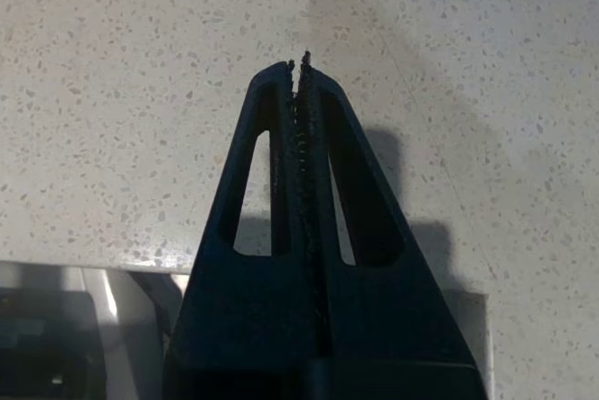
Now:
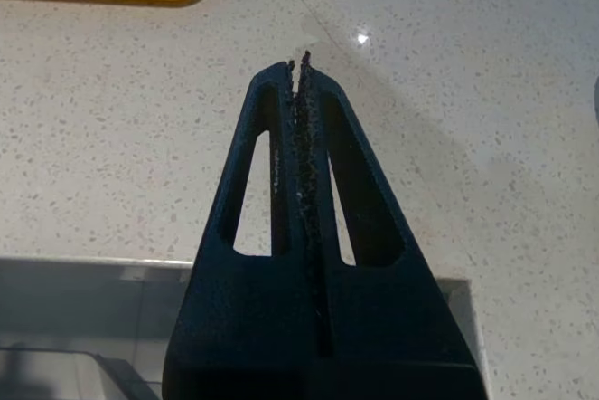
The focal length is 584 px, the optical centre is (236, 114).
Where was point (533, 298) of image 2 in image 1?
[553, 316]
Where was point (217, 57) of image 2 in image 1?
[214, 10]
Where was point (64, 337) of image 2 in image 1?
hidden
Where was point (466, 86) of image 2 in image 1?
[511, 55]
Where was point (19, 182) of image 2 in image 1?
out of view
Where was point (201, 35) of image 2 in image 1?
out of view
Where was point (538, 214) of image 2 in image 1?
[573, 219]
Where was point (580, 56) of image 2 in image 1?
out of view
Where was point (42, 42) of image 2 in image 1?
out of view
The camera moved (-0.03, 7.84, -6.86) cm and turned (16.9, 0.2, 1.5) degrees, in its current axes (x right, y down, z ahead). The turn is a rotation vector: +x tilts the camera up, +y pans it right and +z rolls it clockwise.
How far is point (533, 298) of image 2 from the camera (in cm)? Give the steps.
Same point in image 1: (553, 316)
Lens distortion: small
With the camera's turn undone = (553, 316) rotated by (-16.9, -0.2, -1.5) degrees = (611, 527)
Parallax in y = 527 - 298 = 229 px
Pixels from centre = 527 - 114 = 413 px
Depth = (focal length * move down - pixels from centre * move ahead) / parallax = (584 * 7.84 - 413 * (-6.86)) / 229 = (4578.56 - (-2833.18)) / 229 = 7411.74 / 229 = 32.4 cm
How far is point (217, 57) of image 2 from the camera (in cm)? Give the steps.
Same point in image 1: (214, 10)
Lens distortion: small
With the camera's turn undone = (214, 10) rotated by (-16.9, -0.2, -1.5) degrees = (212, 184)
Parallax in y = 184 - 57 = 127 px
Pixels from centre = 184 - 114 = 70 px
Depth = (focal length * move down - pixels from centre * move ahead) / parallax = (584 * 7.84 - 70 * (-6.86)) / 127 = (4578.56 - (-480.2)) / 127 = 5058.76 / 127 = 39.8 cm
